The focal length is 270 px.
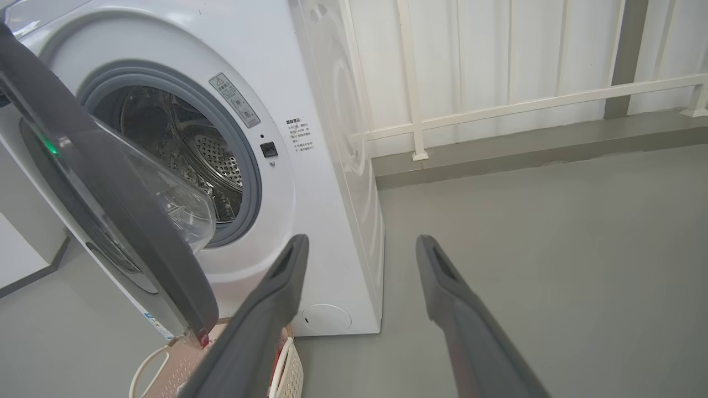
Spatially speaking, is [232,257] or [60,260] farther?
[60,260]

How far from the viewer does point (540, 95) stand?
41.25 inches

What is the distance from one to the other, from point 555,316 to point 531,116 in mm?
939

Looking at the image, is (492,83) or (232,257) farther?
(492,83)

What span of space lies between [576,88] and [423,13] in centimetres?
66.3

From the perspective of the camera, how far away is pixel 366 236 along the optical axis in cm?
54.5

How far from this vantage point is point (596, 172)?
923mm

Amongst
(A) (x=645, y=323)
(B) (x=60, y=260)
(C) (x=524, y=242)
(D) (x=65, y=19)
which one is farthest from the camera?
(B) (x=60, y=260)

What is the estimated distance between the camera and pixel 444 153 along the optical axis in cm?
118.2

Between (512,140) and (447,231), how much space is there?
2.050 ft

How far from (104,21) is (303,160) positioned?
1.013 feet

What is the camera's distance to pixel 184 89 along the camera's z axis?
0.36m

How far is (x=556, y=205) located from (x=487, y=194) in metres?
0.21

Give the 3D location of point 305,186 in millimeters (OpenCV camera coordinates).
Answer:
(-72, -16, 403)

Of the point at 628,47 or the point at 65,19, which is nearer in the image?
the point at 65,19

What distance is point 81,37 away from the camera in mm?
341

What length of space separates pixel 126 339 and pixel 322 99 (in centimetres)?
88.0

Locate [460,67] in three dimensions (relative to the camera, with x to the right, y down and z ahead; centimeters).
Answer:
(40.1, -49.2, 100.9)

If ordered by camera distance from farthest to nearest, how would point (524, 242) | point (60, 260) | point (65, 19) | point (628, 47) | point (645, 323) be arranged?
point (60, 260), point (628, 47), point (524, 242), point (645, 323), point (65, 19)

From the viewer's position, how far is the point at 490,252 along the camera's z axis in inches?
27.11

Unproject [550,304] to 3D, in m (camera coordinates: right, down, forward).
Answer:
(0.383, 0.209, 0.518)

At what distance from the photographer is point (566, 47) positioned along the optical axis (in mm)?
944

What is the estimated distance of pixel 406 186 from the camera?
1140 mm
